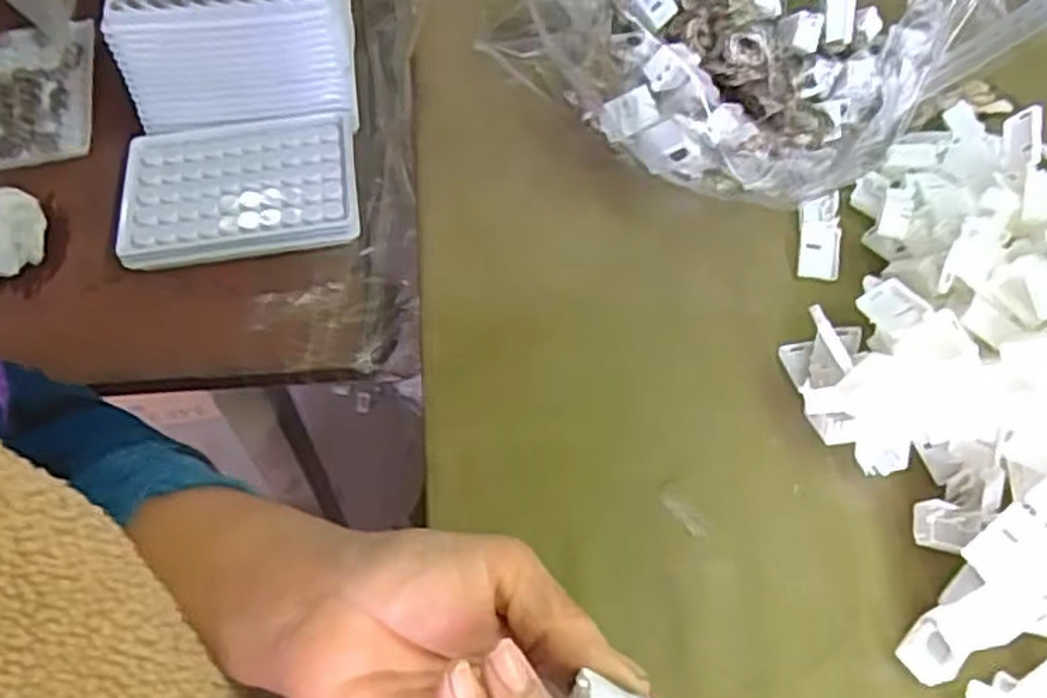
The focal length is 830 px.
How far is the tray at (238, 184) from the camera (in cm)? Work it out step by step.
Endpoints: (120, 207), (356, 180)
Actual size: about 13.8 cm
Size in the image = sqrt((356 - 120)^2 + (207 - 180)^2) = 238 px
Distance = focal length * actual size / size in the image = 830 * 13.8 / 238 = 48.1 cm
